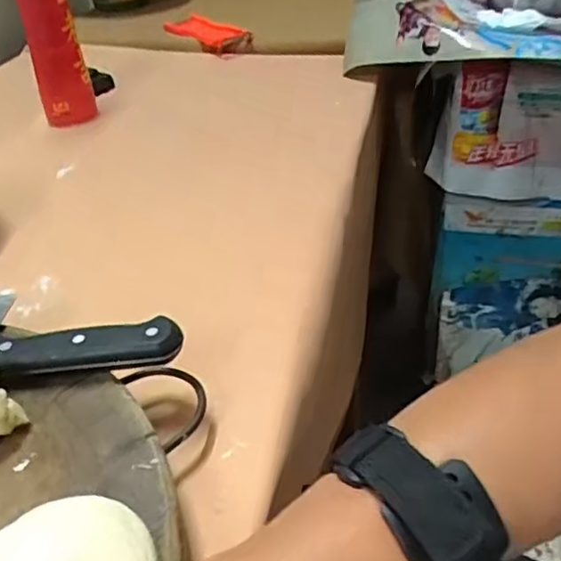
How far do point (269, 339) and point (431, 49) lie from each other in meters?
0.489

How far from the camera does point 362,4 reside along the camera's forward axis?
31.79 inches

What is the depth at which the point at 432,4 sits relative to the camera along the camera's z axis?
80.4 cm

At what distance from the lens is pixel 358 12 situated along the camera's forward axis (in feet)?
2.670

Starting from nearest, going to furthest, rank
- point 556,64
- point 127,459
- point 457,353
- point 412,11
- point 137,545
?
point 137,545
point 127,459
point 556,64
point 412,11
point 457,353

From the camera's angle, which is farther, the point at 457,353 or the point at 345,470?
the point at 457,353

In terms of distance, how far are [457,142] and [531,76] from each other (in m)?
0.133

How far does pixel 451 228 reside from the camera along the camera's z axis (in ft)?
3.073

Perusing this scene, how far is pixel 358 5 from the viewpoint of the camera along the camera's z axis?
81.4cm

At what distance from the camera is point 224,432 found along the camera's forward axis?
0.374 meters

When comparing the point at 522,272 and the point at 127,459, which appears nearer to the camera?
the point at 127,459

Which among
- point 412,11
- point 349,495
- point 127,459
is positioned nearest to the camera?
point 349,495

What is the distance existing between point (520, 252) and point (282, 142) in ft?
1.269

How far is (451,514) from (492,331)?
860 mm

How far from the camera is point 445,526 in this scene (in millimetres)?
207

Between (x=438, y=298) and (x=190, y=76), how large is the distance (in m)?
0.507

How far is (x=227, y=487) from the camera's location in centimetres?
34.3

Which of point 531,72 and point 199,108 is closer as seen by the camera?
point 531,72

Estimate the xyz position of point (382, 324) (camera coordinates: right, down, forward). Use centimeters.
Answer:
(17.3, 7.4, 108.5)

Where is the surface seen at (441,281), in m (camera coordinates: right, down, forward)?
(0.248, 0.001, 0.980)

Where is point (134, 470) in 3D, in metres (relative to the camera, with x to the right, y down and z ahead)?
(-0.070, 0.090, 0.309)

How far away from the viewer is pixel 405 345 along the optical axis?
1.102 metres

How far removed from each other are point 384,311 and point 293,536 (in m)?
0.869
